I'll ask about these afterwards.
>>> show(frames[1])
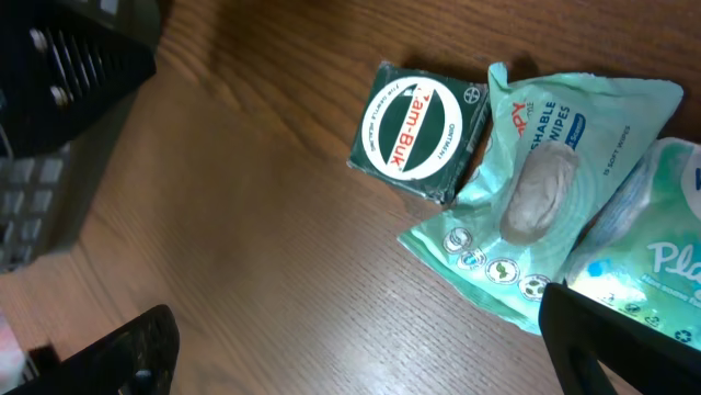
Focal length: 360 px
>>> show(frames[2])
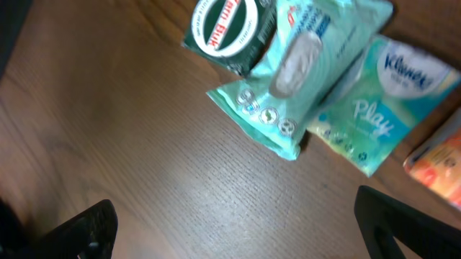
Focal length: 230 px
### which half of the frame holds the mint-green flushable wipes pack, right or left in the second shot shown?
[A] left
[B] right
[B]

